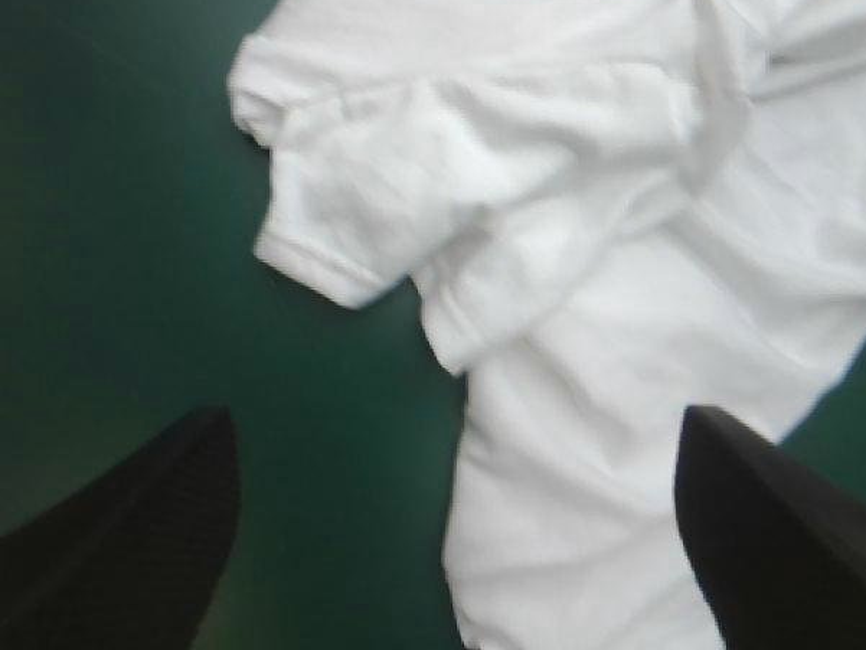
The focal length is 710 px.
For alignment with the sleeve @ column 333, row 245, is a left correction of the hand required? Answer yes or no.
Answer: Yes.
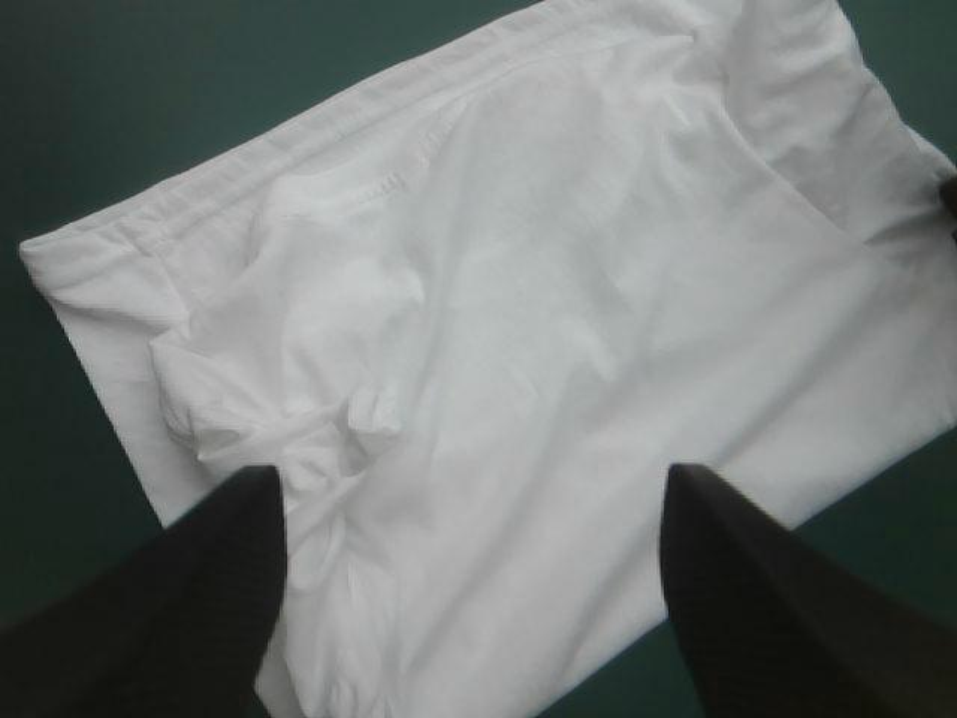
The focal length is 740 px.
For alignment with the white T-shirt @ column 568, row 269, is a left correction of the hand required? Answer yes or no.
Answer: No.
